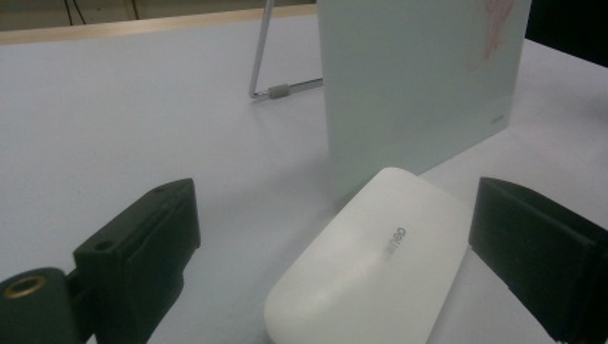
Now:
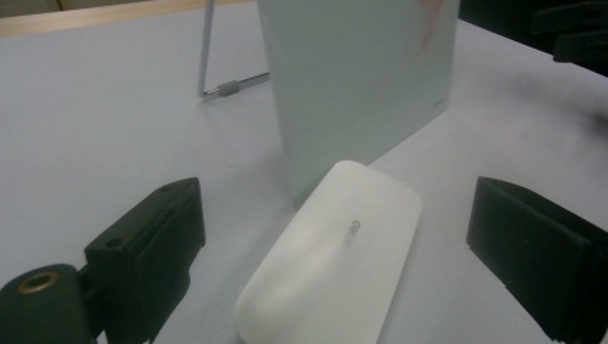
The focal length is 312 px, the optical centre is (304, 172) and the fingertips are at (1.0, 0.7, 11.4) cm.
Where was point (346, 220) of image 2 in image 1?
[390, 226]
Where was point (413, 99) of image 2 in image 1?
[470, 112]
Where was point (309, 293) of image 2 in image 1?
[343, 298]
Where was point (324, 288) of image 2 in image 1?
[361, 296]
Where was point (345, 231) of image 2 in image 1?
[389, 238]
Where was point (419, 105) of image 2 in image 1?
[476, 119]
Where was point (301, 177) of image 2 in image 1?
[345, 180]
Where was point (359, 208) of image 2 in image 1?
[405, 216]
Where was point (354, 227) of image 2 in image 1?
[399, 234]
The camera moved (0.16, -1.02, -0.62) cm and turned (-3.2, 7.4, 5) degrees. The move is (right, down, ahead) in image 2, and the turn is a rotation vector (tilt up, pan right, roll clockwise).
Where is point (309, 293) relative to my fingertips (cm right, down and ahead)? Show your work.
Same point in image 1: (343, 298)
Lens distortion: small
With the camera's turn undone = (343, 298) rotated by (3.2, -7.4, -5) degrees = (312, 275)
Disparity in y = 275 − 293 = -18 px
Pixels from centre = 275 − 172 = 103 px
Depth = (focal length × move down − pixels from centre × move ahead) ÷ disparity = (312 × (-1.02) − 103 × (-0.62)) ÷ (-18) = (-318.24 − (-63.86)) ÷ (-18) = -254.38 ÷ (-18) = 14.1 cm
Right of the camera = (x − centre x) × depth ÷ focal length = (309 − 304) × 14.1 ÷ 312 = 0.2 cm
Down from the camera = (y − centre y) × depth ÷ focal length = (293 − 172) × 14.1 ÷ 312 = 5.5 cm
Offset = (right, down, depth) − fingertips = (0.2, 5.5, 14.1) − (1.0, 0.7, 11.4) = (-0.8, 4.8, 2.7) cm
Would the fingertips close on that exact spot? no
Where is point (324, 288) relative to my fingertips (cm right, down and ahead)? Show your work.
Same point in image 1: (361, 296)
Lens distortion: small
With the camera's turn undone = (361, 296) rotated by (3.2, -7.4, -5) degrees = (329, 271)
Disparity in y = 271 − 288 = -17 px
Pixels from centre = 271 − 172 = 99 px
Depth = (focal length × move down − pixels from centre × move ahead) ÷ disparity = (312 × (-1.02) − 99 × (-0.62)) ÷ (-17) = (-318.24 − (-61.38)) ÷ (-17) = -256.86 ÷ (-17) = 15.1 cm
Right of the camera = (x − centre x) × depth ÷ focal length = (324 − 304) × 15.1 ÷ 312 = 1.0 cm
Down from the camera = (y − centre y) × depth ÷ focal length = (288 − 172) × 15.1 ÷ 312 = 5.6 cm
Offset = (right, down, depth) − fingertips = (1.0, 5.6, 15.1) − (1.0, 0.7, 11.4) = (0.0, 4.9, 3.7) cm
Would the fingertips close on that exact spot? no
